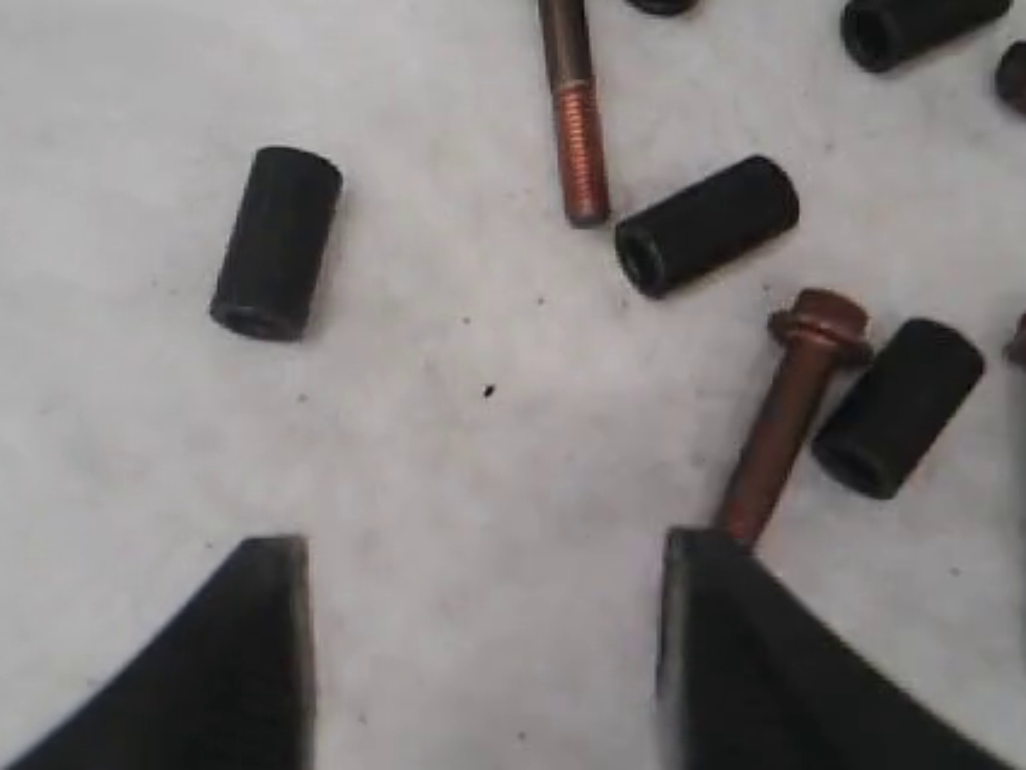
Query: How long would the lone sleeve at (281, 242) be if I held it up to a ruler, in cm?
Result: Approximately 3.5 centimetres
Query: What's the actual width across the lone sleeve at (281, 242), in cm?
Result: Approximately 1.7 centimetres
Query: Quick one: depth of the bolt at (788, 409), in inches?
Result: Approximately 8.7 inches
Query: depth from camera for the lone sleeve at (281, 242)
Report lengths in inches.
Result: Approximately 8.3 inches
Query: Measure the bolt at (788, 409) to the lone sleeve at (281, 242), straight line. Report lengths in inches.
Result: Approximately 3.8 inches
